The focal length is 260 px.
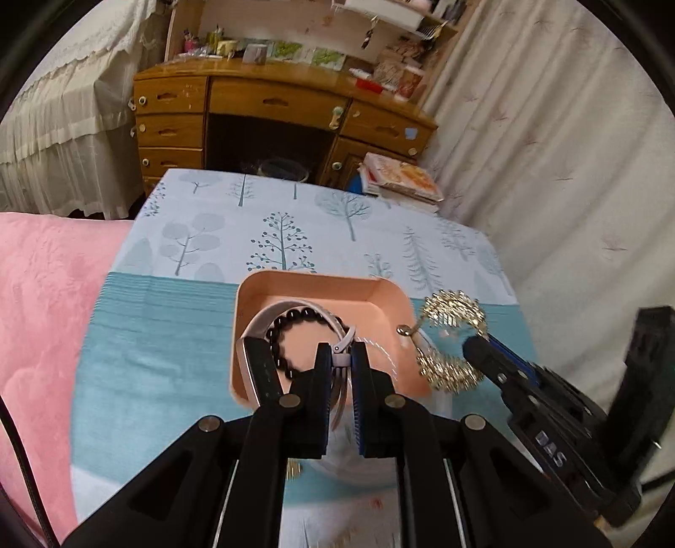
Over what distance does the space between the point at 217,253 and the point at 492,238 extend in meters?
0.65

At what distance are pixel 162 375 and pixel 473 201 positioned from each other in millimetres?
850

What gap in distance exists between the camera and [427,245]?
1.375ft

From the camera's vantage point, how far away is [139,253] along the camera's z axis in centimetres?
25.1

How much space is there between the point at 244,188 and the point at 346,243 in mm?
181

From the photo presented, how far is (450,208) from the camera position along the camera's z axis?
81.5 centimetres

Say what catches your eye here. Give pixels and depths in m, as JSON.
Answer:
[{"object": "tray", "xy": [380, 295], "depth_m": 0.296}, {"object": "pink watch", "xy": [261, 371], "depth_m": 0.124}]

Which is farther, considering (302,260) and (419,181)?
(419,181)

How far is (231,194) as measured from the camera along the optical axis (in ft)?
1.14

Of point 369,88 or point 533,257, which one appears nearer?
point 533,257

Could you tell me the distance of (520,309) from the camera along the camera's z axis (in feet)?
1.36

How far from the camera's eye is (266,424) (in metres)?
0.07

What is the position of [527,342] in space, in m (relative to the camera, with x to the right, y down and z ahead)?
(0.351, 0.103, 0.372)

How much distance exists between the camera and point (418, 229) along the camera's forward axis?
1.432 feet

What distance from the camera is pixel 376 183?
0.73 m

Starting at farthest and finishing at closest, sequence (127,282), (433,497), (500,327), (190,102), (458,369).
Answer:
(190,102), (500,327), (127,282), (458,369), (433,497)

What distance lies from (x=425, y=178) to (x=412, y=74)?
49.6 cm

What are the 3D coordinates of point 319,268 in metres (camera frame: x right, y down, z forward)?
(-0.020, -0.022, 0.320)
